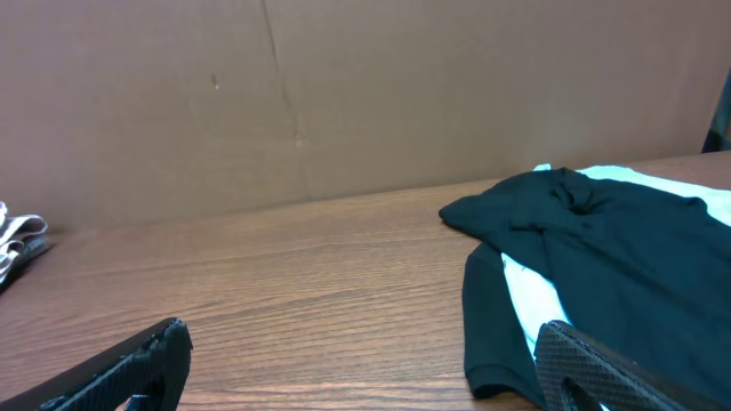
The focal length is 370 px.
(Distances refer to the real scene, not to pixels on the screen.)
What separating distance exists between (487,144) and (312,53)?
1.008ft

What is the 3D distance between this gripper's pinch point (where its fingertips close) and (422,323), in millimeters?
275

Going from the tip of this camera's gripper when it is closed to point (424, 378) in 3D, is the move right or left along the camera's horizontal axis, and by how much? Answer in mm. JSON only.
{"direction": "right", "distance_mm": 50}

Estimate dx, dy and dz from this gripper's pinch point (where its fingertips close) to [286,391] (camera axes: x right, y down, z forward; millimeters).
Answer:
(-63, 121, 213)

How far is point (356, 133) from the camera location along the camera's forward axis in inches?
23.36

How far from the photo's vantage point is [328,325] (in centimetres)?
36.9

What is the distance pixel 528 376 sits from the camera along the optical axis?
0.899ft

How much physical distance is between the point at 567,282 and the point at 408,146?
1.079 ft

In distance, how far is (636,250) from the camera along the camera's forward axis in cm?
34.9

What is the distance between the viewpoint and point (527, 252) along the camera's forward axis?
0.40 m

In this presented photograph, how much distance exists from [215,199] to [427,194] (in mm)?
373

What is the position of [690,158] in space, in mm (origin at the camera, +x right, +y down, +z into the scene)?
(512, -71, 572)

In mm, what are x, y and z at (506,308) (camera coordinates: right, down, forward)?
(132, 96, 338)

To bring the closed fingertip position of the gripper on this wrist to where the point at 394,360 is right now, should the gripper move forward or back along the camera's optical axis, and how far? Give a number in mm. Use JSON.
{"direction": "forward", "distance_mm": 224}

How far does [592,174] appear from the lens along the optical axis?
54.9 cm

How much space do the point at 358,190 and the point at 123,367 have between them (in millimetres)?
580

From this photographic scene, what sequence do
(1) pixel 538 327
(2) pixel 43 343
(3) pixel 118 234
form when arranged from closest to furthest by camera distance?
(1) pixel 538 327, (2) pixel 43 343, (3) pixel 118 234

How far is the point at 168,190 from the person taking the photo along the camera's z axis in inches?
25.64

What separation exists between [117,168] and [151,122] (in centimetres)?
11.6

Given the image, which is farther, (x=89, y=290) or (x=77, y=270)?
(x=77, y=270)

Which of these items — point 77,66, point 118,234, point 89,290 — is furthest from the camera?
point 118,234

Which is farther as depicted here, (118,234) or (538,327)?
(118,234)

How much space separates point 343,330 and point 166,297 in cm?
24.5

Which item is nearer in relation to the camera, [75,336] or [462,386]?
[462,386]

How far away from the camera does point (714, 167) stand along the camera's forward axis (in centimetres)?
53.2

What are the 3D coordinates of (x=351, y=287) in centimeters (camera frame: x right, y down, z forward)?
(-1.2, 9.4, 42.1)

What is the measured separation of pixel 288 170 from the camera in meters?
0.63
